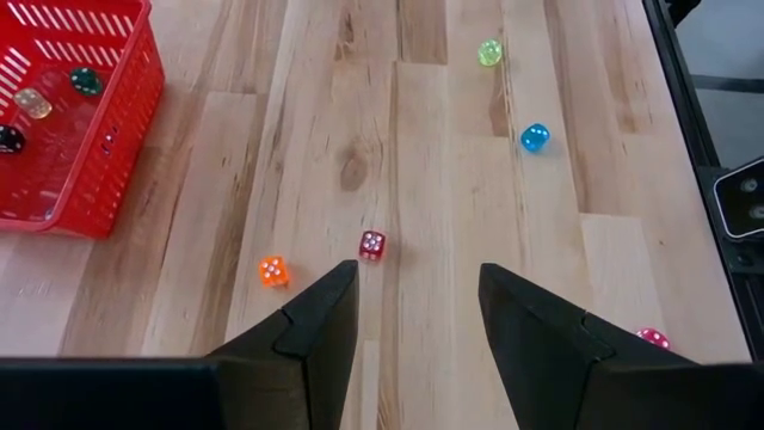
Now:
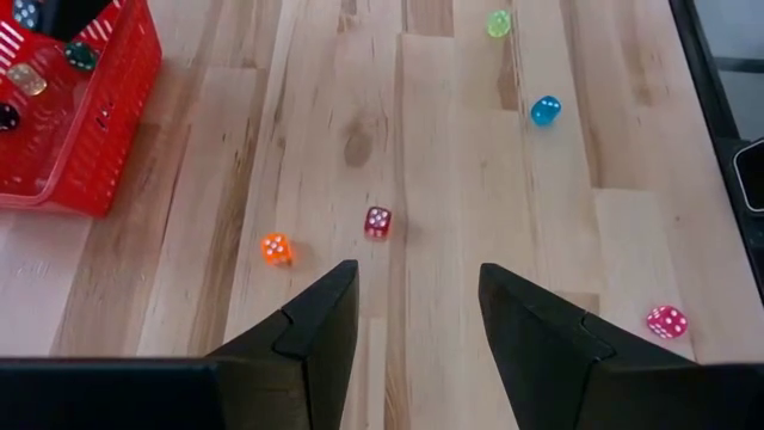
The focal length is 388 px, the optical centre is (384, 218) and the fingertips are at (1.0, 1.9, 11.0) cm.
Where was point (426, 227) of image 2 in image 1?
[419, 250]
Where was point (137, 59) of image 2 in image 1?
[142, 85]
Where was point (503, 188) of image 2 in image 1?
[493, 212]
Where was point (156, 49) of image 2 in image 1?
[160, 75]
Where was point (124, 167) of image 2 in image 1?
[126, 190]
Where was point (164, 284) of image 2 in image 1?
[163, 305]
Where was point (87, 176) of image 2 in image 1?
[91, 199]
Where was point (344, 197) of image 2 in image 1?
[339, 221]
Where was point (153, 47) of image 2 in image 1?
[157, 73]
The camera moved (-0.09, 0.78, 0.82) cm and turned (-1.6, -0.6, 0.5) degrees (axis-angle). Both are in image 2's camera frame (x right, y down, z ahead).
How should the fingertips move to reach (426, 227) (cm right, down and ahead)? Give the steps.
Match in image 1: (419, 250)
Lens distortion: small
Corrected for the turn = (419, 250) rotated by (1.6, 0.6, -0.5) degrees = (423, 239)
Parallax in y = 239 - 227 = 12 px
Pixels from centre = 239 - 218 = 21 px
Depth = (focal length × move down - pixels from centre × move ahead) / parallax = (388 × 0.78 - 21 × 0.82) / 12 = (302.64 - 17.22) / 12 = 285.42 / 12 = 23.8 cm
Right of the camera = (x - centre x) × depth / focal length = (426 - 384) × 23.8 / 388 = 2.6 cm
Down from the camera = (y - centre y) × depth / focal length = (227 - 218) × 23.8 / 388 = 0.6 cm
Offset = (right, down, depth) - fingertips = (2.6, 0.6, 23.8) - (1.0, 1.9, 11.0) = (1.6, -1.3, 12.8) cm
Would closing now pinch that exact spot? no
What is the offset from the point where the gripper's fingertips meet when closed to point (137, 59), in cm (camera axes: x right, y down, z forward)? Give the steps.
Match in image 1: (142, 85)
Lens distortion: small
Corrected for the turn = (142, 85) rotated by (1.6, 0.6, -0.5) degrees = (144, 76)
Parallax in y = 76 - 59 = 17 px
Pixels from centre = 76 - 218 = -142 px
Depth = (focal length × move down - pixels from centre × move ahead) / parallax = (388 × 0.78 - (-142) × 0.82) / 17 = (302.64 - (-116.44)) / 17 = 419.08 / 17 = 24.7 cm
Right of the camera ≈ -16.0 cm
Down from the camera ≈ -10.2 cm
Offset = (right, down, depth) - fingertips = (-16.0, -10.2, 24.7) - (1.0, 1.9, 11.0) = (-17.0, -12.1, 13.7) cm
Would closing now pinch that exact spot? no
